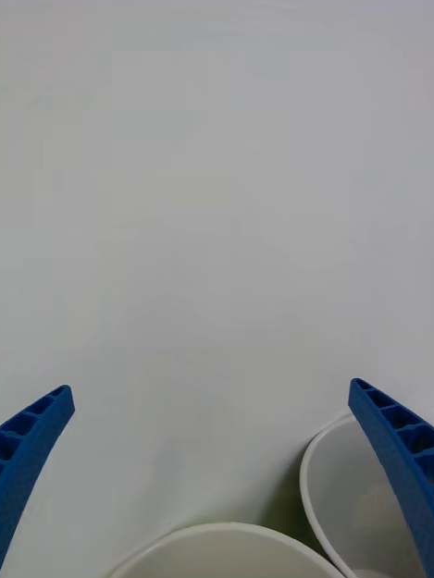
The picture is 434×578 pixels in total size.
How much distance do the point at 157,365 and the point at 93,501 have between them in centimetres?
9.5

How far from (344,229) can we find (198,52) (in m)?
0.18

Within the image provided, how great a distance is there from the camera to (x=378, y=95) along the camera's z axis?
11.63 inches

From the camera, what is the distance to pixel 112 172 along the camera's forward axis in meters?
0.19

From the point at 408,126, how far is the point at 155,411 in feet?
1.06

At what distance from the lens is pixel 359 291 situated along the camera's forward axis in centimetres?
34.3

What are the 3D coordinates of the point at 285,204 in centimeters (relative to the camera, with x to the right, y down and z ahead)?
(5.0, -6.2, 26.8)

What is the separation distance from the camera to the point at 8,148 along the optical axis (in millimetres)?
163

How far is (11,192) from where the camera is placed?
0.547ft

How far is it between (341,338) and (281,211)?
149 millimetres

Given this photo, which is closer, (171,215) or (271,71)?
(171,215)

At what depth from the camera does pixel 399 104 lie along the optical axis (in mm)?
311

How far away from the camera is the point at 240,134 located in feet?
0.77

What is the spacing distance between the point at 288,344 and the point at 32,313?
0.649 ft

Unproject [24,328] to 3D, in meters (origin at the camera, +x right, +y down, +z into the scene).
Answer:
(-0.097, 0.020, 0.182)

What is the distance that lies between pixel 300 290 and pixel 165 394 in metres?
0.14

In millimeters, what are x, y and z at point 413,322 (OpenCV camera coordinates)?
(221, 38, 410)

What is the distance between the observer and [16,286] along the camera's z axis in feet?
0.57

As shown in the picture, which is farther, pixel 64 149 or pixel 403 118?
pixel 403 118

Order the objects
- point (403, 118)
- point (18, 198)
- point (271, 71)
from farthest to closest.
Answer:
point (403, 118) > point (271, 71) > point (18, 198)

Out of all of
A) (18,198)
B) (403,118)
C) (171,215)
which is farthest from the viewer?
(403,118)

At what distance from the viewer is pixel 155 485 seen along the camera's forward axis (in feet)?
0.84
